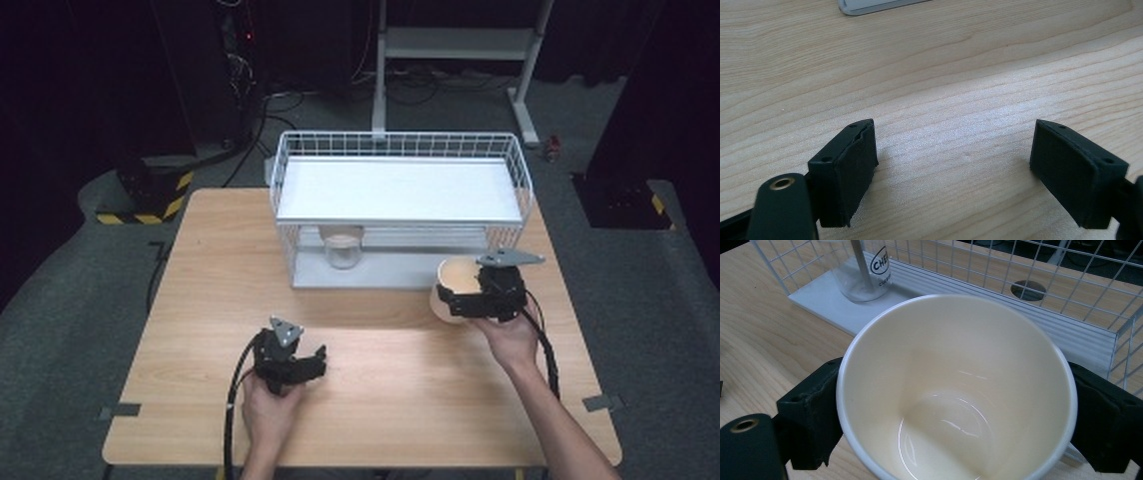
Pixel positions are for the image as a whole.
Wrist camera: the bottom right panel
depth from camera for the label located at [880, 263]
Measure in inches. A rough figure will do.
10

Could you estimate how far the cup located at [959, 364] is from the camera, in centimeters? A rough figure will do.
12

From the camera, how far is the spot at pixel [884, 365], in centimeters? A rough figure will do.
10

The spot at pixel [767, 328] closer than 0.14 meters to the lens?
No.

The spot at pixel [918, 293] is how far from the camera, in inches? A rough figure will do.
12

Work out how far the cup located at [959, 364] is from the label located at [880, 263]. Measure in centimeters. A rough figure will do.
19

